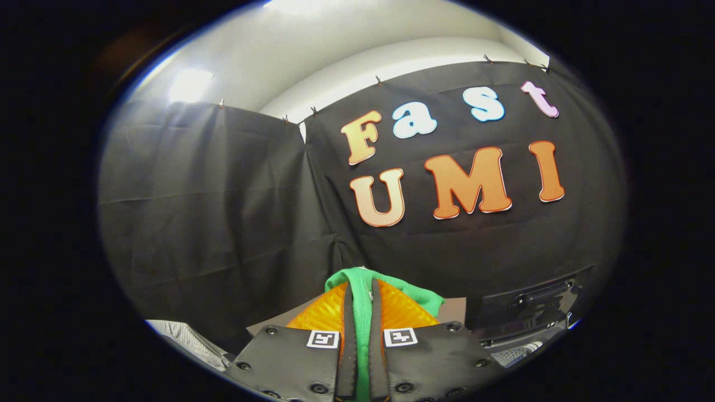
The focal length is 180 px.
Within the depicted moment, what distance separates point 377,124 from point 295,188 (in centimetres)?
62.9

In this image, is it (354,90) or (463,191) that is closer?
(463,191)

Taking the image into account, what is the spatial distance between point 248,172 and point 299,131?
0.556m

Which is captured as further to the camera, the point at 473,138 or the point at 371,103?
the point at 371,103

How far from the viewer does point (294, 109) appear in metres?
1.344

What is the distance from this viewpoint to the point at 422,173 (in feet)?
2.687

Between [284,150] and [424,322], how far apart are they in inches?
43.53

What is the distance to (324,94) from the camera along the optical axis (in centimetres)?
116.3

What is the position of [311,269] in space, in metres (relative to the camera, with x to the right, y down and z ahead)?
(-0.276, 0.408, 0.884)

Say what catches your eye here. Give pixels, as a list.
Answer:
- green garment (362,290)

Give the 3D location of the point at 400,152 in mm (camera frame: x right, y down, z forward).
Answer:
(194, -300, 868)

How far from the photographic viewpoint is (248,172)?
28.80 inches

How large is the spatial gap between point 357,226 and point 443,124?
2.629ft

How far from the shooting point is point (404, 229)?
89.1 cm

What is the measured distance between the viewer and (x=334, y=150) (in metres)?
1.066

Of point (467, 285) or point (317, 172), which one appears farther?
point (317, 172)

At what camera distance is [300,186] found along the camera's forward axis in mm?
999

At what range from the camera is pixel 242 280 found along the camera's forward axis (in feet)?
1.876
